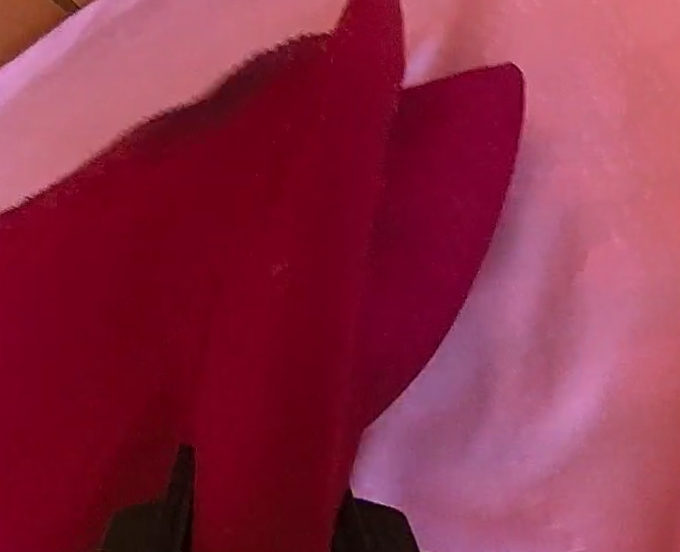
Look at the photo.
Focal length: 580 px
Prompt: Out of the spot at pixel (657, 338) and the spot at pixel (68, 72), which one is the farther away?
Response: spot at pixel (68, 72)

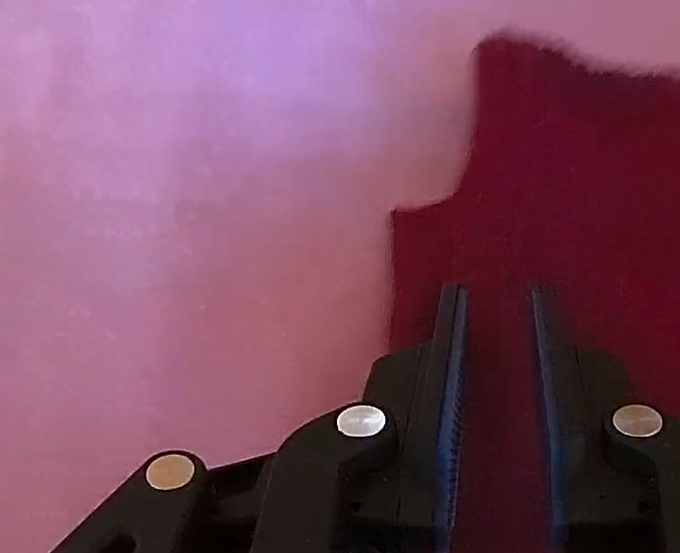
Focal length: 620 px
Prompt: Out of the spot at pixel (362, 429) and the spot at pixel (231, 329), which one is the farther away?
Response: spot at pixel (231, 329)

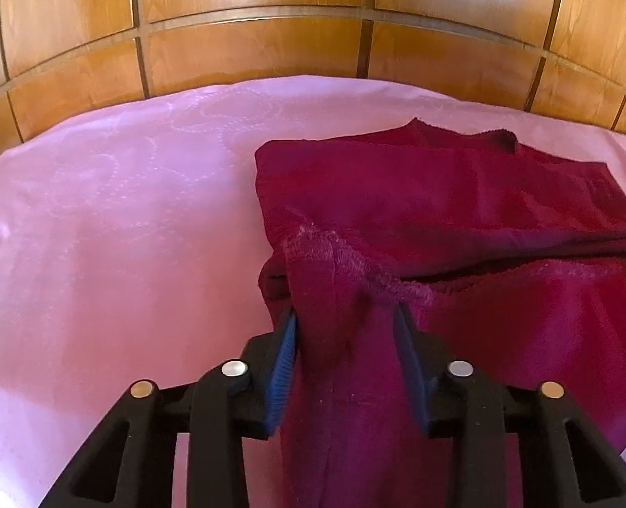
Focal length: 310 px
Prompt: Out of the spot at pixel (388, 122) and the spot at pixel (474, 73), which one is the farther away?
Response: spot at pixel (474, 73)

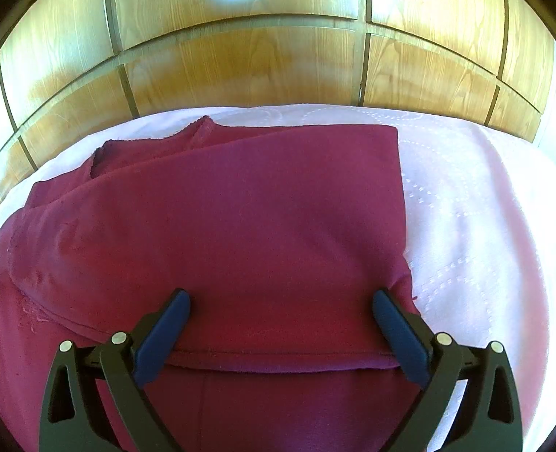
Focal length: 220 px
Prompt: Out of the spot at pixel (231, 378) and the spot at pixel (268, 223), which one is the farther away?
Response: spot at pixel (268, 223)

